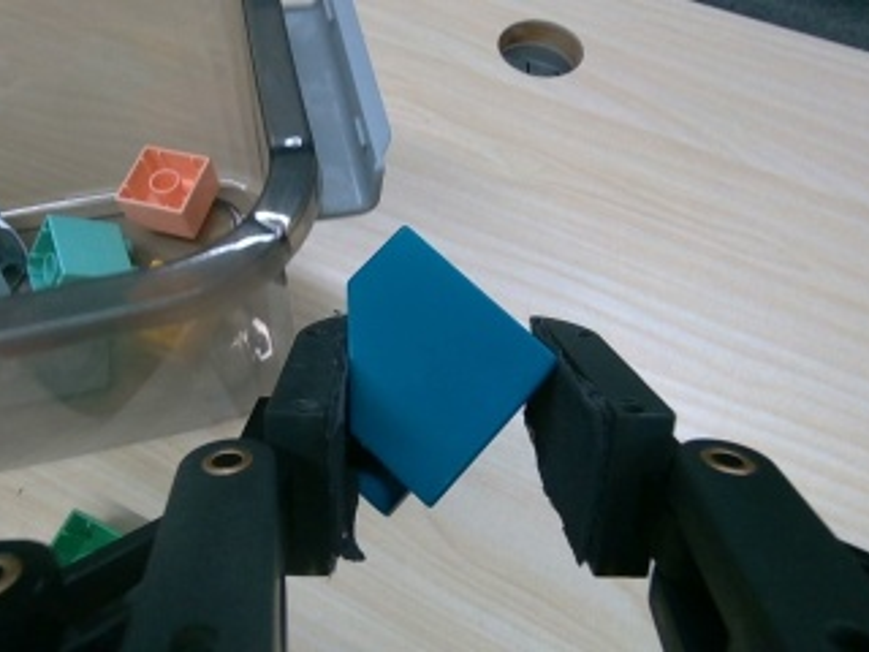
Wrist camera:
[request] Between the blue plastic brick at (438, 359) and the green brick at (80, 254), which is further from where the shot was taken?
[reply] the green brick
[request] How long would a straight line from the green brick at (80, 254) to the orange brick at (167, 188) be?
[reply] about 49 millimeters
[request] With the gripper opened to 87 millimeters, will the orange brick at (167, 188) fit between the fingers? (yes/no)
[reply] yes
